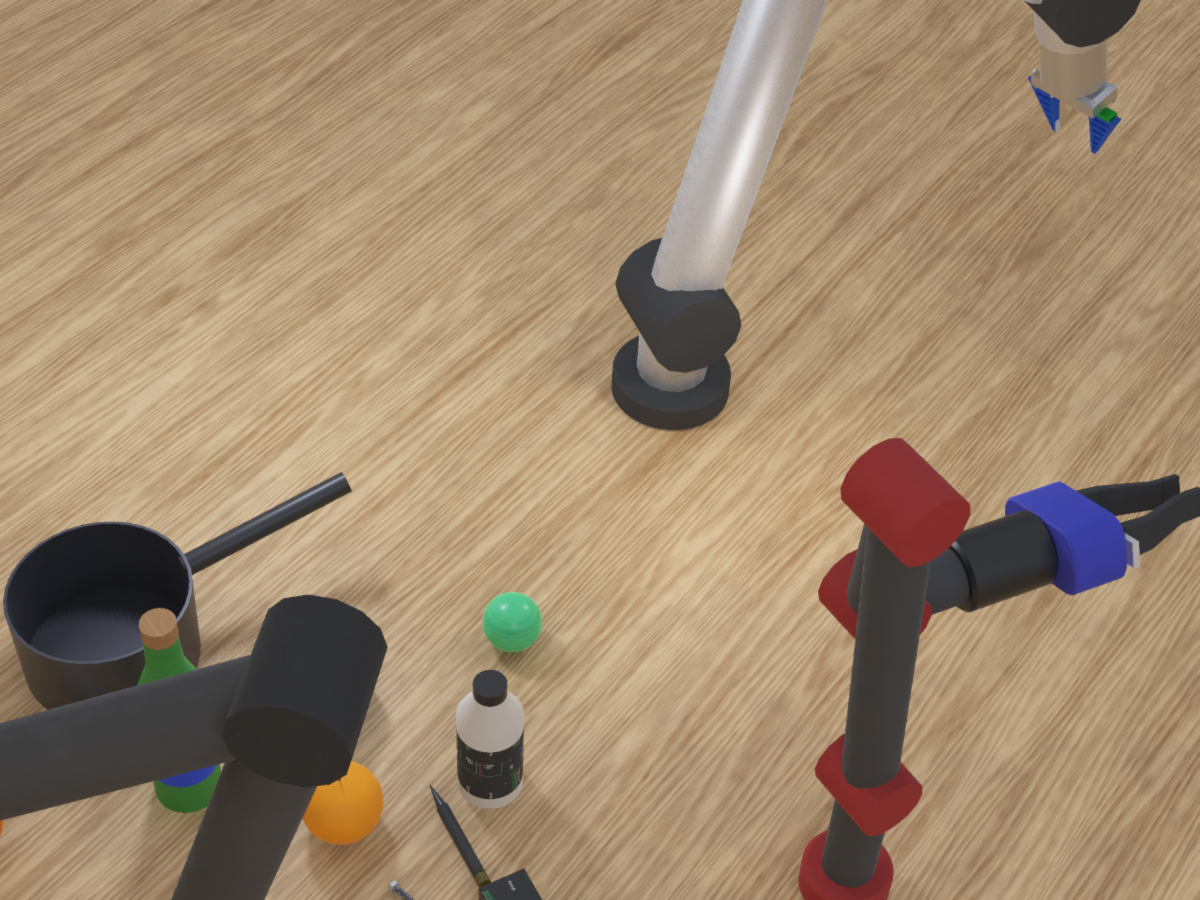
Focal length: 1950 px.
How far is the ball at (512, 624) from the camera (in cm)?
185.1
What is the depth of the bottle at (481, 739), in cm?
168.4
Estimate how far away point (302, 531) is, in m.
1.975
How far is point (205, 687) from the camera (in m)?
1.128
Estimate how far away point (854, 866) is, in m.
1.647
